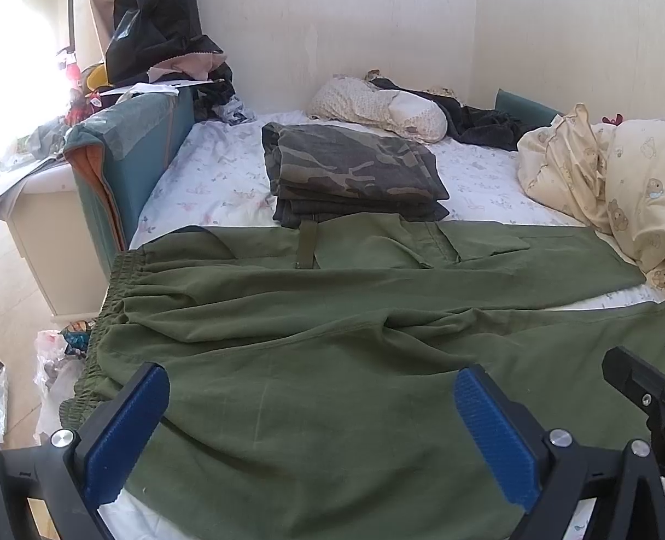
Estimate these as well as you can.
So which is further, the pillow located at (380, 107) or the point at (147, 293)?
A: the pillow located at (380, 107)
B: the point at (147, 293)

A

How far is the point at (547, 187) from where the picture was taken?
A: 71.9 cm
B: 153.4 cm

A

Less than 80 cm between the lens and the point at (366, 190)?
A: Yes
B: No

A

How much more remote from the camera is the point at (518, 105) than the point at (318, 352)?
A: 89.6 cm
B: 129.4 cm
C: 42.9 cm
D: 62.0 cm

A

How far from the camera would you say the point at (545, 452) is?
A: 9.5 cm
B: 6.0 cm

B

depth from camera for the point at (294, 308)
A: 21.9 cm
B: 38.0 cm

B

